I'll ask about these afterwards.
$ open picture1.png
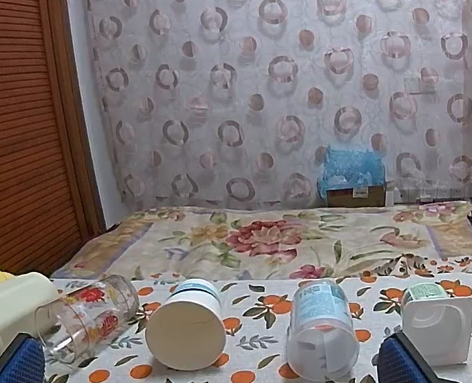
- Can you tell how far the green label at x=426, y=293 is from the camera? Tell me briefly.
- I'd estimate 0.33 meters.
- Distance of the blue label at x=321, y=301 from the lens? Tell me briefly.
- About 0.33 meters.
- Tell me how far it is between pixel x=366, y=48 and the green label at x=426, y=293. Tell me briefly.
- They're about 1.97 meters apart.
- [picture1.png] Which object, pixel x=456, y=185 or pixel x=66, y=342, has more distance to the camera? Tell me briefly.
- My answer is pixel x=456, y=185.
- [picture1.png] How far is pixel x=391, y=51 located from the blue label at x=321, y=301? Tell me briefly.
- 2.00 meters or so.
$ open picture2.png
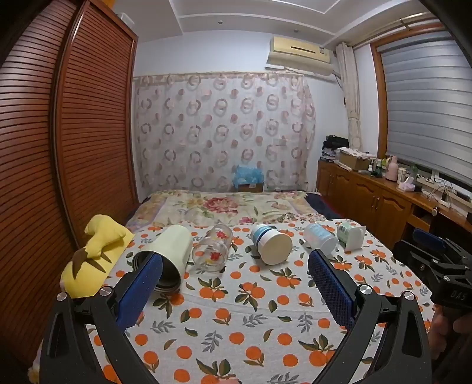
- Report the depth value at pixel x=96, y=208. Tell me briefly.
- 0.79 meters or so.
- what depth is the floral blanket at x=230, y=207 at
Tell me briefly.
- About 1.33 meters.
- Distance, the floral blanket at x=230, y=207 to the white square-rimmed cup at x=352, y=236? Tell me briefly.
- About 1.01 meters.
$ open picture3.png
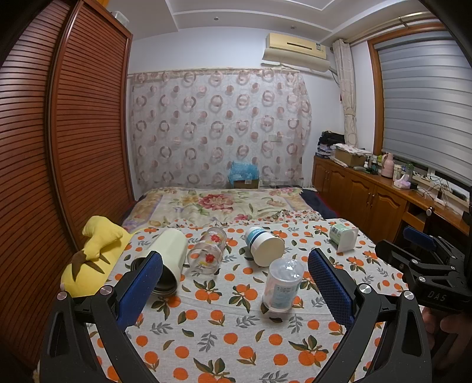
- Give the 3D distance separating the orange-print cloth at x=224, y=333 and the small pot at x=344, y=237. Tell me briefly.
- Straight line: 0.35 meters.
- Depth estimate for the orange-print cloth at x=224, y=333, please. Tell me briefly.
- That's 0.22 meters.
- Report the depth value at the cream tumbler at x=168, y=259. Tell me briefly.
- About 0.28 meters from the camera.
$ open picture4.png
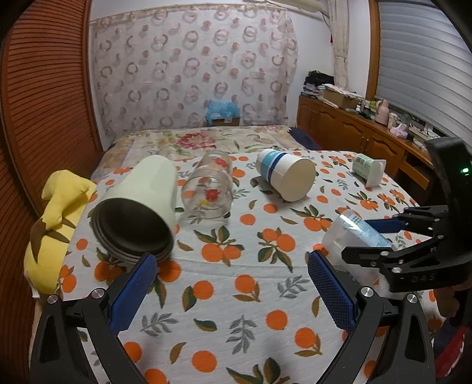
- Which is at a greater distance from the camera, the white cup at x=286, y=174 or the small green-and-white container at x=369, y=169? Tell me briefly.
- The small green-and-white container is further.
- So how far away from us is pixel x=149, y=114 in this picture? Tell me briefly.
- It's about 1.82 meters away.
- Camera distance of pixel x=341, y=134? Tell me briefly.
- Roughly 1.55 meters from the viewpoint.
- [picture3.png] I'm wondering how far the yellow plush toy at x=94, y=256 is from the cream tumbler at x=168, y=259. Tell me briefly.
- Just about 0.40 meters.
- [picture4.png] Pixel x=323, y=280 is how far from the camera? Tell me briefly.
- That's 0.09 meters.
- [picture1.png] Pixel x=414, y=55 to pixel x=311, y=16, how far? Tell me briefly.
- About 0.58 meters.
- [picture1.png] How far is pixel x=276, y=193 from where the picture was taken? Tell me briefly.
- 2.33 meters, roughly.
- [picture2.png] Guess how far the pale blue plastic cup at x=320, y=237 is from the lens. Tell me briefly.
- Roughly 0.36 meters from the viewpoint.
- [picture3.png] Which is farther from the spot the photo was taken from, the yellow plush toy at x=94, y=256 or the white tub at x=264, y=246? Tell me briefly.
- It would be the yellow plush toy.
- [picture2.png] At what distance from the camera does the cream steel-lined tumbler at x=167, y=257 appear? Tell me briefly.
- I'd say 0.25 meters.
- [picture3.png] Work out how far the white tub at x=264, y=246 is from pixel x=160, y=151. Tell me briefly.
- Just about 2.12 meters.
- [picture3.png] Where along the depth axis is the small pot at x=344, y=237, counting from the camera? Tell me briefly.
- About 0.39 meters from the camera.
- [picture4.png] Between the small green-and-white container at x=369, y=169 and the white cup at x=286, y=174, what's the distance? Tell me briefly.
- Around 0.22 meters, point to point.
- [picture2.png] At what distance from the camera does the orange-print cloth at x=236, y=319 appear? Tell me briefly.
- 0.23 meters from the camera.
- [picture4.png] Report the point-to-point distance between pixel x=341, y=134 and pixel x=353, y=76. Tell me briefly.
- Approximately 0.89 meters.
